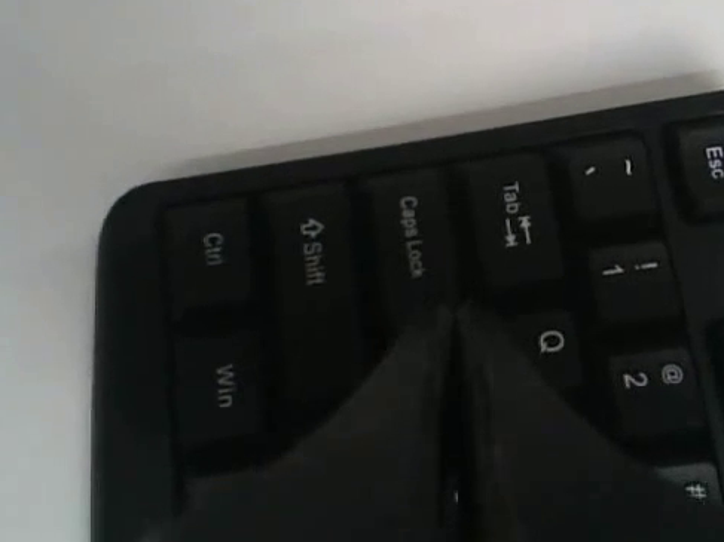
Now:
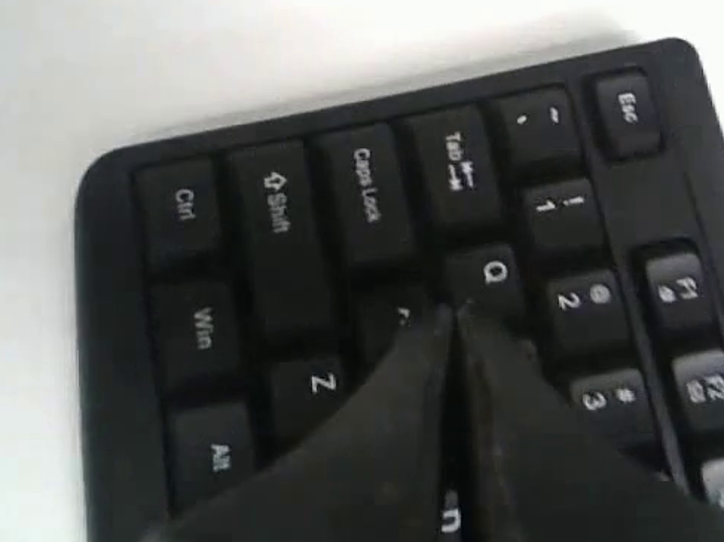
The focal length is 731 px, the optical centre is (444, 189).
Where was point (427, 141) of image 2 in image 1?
[482, 190]
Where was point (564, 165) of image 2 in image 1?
[635, 224]
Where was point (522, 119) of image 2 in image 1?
[590, 171]
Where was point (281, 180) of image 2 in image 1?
[318, 227]
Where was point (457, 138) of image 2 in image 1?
[515, 189]
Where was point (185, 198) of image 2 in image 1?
[213, 242]
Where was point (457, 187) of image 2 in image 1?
[512, 244]
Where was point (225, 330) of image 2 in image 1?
[247, 388]
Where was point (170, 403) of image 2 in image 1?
[188, 466]
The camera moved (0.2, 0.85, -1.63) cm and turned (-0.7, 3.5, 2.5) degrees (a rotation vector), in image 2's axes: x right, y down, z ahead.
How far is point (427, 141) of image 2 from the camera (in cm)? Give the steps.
In image 1: (482, 190)
Lens distortion: small
With the camera's turn undone = (482, 190) rotated by (0.7, -3.5, -2.5) degrees = (437, 180)
Parallax in y = 180 - 141 = 39 px
Pixels from centre = 180 - 189 = -9 px
Depth = (focal length * move down - pixels from centre * move ahead) / parallax = (731 * 0.85 - (-9) * (-1.63)) / 39 = (621.35 - 14.67) / 39 = 606.68 / 39 = 15.6 cm
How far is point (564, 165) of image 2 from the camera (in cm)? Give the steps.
In image 1: (635, 224)
Lens distortion: small
With the camera's turn undone = (635, 224) rotated by (0.7, -3.5, -2.5) degrees = (589, 207)
Parallax in y = 207 - 165 = 42 px
Pixels from centre = 207 - 189 = 18 px
Depth = (focal length * move down - pixels from centre * move ahead) / parallax = (731 * 0.85 - 18 * (-1.63)) / 42 = (621.35 - (-29.34)) / 42 = 650.69 / 42 = 15.5 cm
